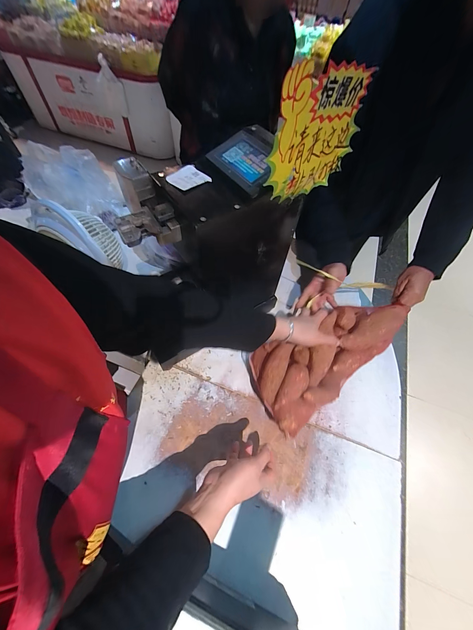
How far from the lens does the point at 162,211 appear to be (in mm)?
386

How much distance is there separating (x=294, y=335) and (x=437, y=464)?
4.832 feet

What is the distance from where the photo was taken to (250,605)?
37.8 centimetres

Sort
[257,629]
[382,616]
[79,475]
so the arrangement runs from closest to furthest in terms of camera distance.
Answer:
1. [79,475]
2. [257,629]
3. [382,616]

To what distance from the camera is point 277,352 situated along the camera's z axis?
52.6cm

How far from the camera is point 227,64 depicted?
775mm

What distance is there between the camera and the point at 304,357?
517 mm

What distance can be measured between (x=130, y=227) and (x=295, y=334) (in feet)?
1.12

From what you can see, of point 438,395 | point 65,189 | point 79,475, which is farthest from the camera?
point 438,395

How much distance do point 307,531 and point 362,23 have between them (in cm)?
94.1

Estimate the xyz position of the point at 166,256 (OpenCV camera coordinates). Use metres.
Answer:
(-0.222, -0.186, 0.781)

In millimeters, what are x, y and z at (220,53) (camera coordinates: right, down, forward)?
(-48, -771, 723)

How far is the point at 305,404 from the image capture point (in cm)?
50.0

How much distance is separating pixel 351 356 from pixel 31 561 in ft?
1.67

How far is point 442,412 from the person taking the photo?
1350mm

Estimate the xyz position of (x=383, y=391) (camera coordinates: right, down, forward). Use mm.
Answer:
(370, 193, 619)

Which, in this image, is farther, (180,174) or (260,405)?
(260,405)

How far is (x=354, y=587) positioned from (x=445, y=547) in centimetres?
115.1

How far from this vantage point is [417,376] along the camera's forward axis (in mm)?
1456

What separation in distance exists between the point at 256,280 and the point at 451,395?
5.093ft

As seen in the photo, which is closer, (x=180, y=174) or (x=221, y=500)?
(x=221, y=500)

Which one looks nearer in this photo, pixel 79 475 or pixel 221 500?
pixel 79 475

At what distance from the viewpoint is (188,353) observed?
62.6 centimetres
